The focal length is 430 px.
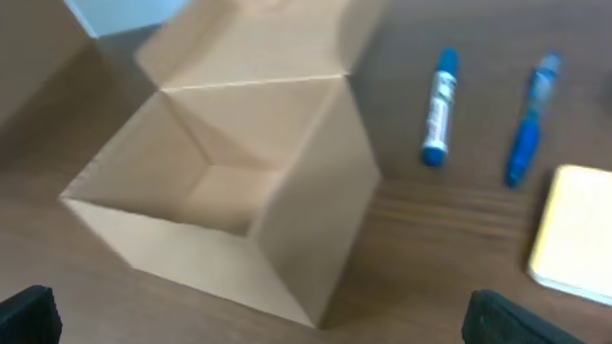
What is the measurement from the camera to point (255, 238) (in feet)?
0.71

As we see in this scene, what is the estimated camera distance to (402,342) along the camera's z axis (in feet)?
0.85

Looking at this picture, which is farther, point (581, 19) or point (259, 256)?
point (581, 19)

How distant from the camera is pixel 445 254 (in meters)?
0.29

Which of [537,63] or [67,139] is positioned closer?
[537,63]

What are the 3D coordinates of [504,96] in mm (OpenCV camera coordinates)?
(161, -62, 362)

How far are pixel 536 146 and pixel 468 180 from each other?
0.174ft

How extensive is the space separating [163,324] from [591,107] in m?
0.36

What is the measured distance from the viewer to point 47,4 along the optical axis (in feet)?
2.94

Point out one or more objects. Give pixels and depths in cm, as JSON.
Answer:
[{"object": "blue marker", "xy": [440, 107], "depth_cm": 35.9}, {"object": "pen", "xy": [532, 118], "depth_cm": 32.1}]

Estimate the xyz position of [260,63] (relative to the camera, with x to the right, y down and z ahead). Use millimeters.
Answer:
(-37, -88, 340)

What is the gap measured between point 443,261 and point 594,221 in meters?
0.08

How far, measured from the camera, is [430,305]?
0.27 meters

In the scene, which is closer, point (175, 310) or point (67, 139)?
point (175, 310)

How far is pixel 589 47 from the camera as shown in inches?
14.35

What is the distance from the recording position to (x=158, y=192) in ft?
1.28

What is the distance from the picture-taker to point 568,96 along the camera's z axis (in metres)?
0.34
